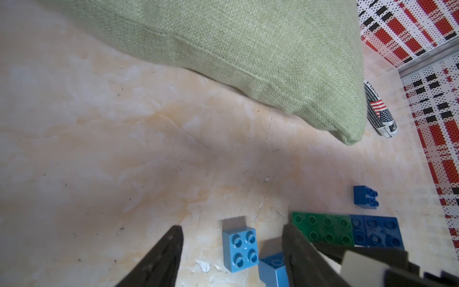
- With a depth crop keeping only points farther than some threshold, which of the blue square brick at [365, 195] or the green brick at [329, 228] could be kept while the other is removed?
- the blue square brick
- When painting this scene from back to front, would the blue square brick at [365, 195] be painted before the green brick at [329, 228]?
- yes
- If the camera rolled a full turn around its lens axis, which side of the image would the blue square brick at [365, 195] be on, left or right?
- right
